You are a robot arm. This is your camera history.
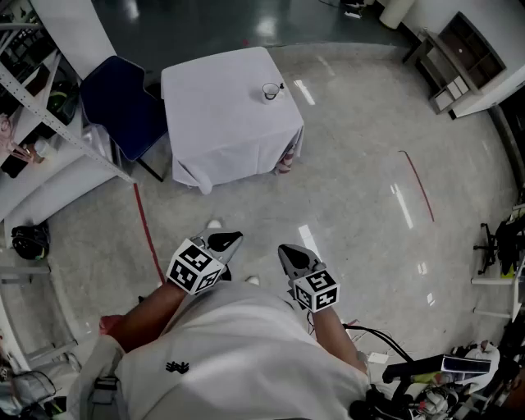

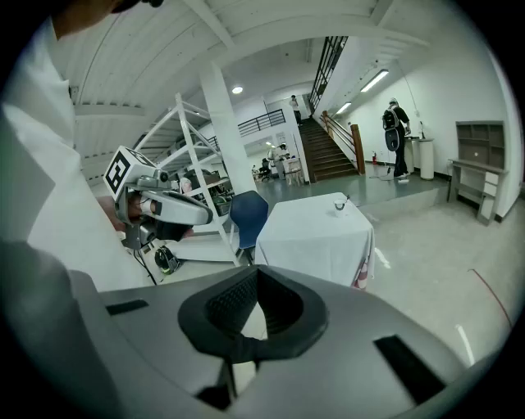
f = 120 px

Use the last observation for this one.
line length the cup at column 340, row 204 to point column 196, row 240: 2.17 m
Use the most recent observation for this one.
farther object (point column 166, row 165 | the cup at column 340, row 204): point column 166, row 165
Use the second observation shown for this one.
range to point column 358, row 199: 1.63 m
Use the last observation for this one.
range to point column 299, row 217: 0.87 m
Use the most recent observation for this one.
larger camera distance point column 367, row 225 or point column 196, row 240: point column 196, row 240
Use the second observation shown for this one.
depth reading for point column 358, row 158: 2.66 m
